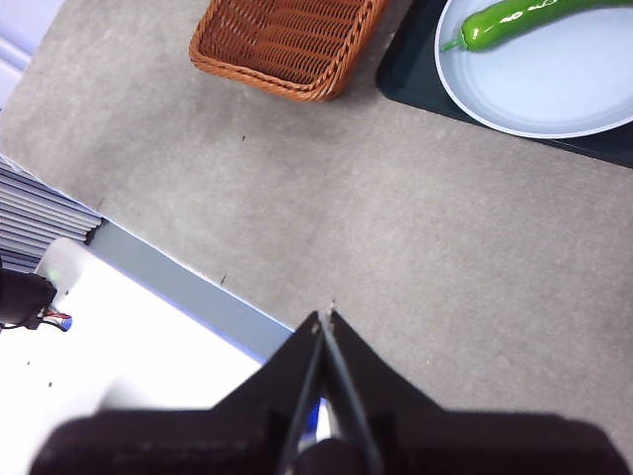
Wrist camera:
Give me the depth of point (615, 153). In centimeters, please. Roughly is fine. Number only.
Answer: 32
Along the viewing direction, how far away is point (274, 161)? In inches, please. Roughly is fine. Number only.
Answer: 18
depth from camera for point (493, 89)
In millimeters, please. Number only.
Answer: 373
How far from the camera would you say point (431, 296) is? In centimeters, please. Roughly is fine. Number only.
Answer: 35
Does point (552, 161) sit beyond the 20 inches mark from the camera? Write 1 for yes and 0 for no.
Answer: 0
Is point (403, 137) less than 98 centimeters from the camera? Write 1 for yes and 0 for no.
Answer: 1
